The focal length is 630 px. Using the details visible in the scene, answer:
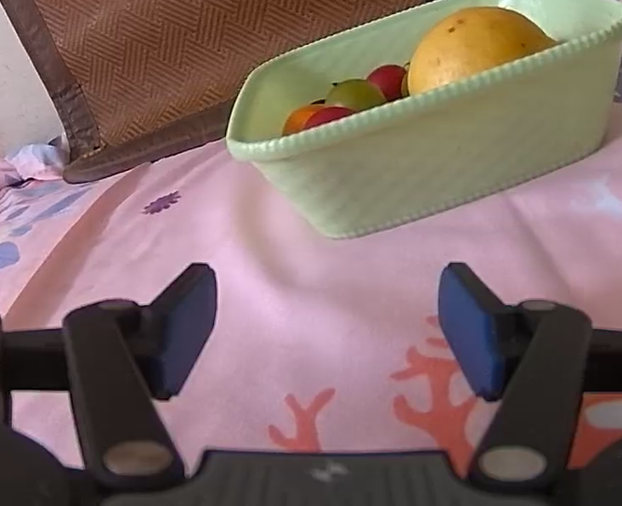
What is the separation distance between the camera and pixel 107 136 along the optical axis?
566mm

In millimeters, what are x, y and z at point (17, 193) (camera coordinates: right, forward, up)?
(-278, 556, 47)

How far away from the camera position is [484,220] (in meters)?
0.232

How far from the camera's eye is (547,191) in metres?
0.228

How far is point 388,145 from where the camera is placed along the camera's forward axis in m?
0.225

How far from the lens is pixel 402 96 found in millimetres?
333

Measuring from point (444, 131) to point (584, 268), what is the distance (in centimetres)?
7.1

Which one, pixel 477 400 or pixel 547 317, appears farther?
pixel 477 400

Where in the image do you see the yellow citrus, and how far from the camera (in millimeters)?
[480, 49], 222 millimeters

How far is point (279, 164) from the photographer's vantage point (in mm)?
230

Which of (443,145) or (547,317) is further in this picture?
(443,145)

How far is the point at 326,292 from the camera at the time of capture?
0.230 m

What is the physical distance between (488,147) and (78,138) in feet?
1.498

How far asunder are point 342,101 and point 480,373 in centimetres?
17.8

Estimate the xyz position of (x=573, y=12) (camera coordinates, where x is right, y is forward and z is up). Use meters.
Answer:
(0.127, 0.269, 0.111)

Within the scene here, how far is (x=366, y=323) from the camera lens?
0.207 metres

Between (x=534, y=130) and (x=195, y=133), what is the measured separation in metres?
0.310

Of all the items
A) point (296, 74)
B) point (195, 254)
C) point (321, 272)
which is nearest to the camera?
point (321, 272)
